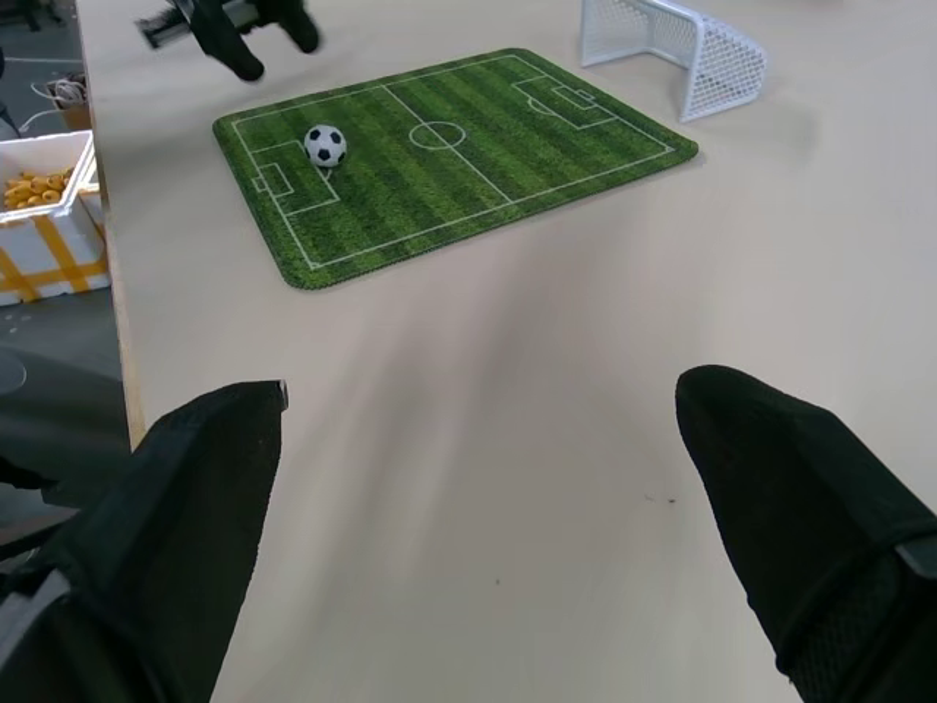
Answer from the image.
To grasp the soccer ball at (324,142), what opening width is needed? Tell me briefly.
The breadth of the soccer ball at (324,142) is about 23 millimeters.
